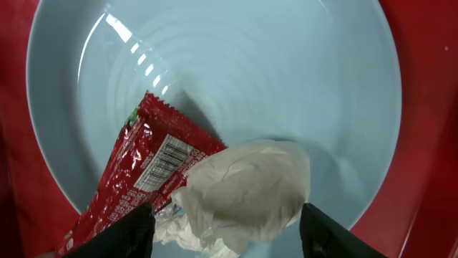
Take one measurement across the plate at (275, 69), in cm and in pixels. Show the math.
Actual size ≈ 18.7 cm
Edges: (31, 114), (400, 114)
Apparent size = 400 - 31 = 369 px
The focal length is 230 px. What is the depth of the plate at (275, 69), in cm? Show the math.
Depth = focal length * actual size / apparent size = 230 * 18.7 / 369 = 11.7 cm
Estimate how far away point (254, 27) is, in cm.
11.2
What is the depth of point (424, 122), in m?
0.112
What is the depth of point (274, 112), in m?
0.122
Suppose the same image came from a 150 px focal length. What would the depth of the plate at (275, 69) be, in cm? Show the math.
Depth = focal length * actual size / apparent size = 150 * 18.7 / 369 = 7.6 cm
